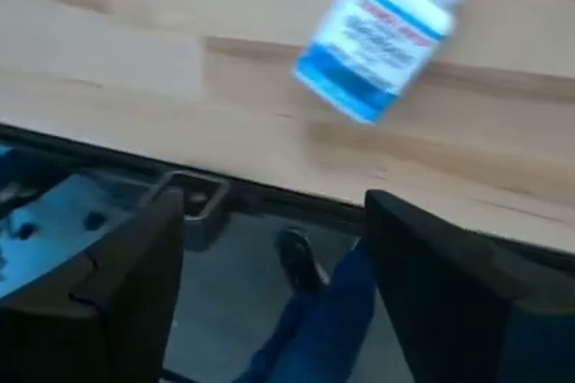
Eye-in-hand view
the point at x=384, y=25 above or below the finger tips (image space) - Above
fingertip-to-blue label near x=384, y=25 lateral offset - Right: 2.1 in
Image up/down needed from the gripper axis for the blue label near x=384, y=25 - Up
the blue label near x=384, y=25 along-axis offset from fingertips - 4.2 in
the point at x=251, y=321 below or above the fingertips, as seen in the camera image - Below
